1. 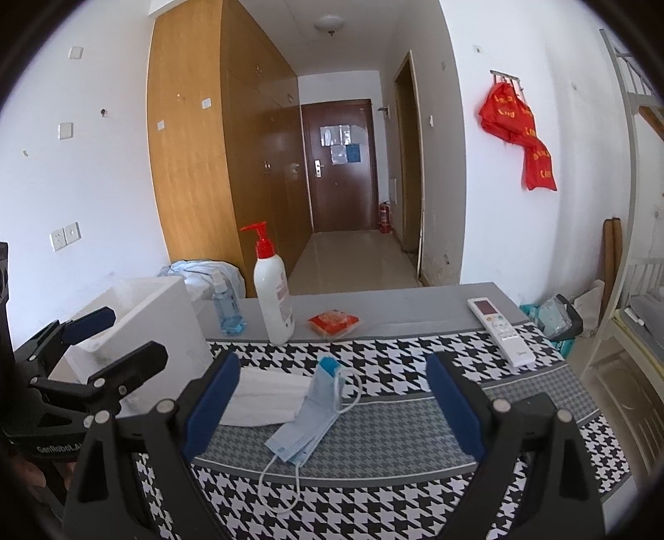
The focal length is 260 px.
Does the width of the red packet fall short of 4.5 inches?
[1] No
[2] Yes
2
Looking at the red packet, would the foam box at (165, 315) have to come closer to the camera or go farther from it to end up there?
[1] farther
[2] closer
1
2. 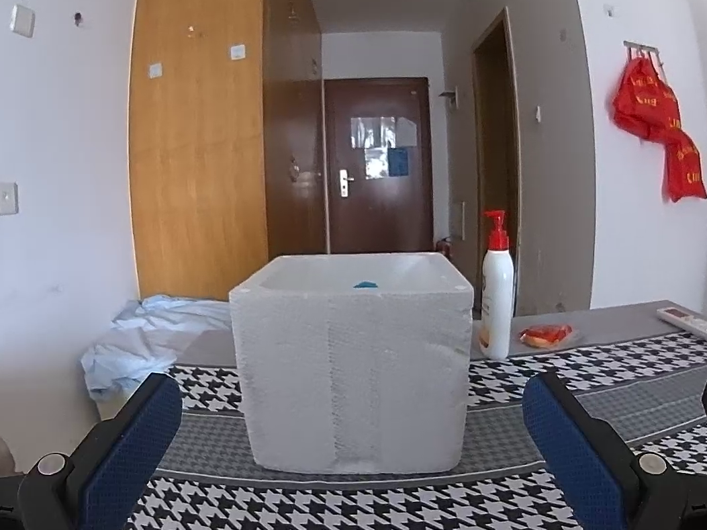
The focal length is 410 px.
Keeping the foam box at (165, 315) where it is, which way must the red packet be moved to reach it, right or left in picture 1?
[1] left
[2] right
1
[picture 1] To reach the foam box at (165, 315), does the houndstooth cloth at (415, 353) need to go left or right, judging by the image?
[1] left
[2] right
1
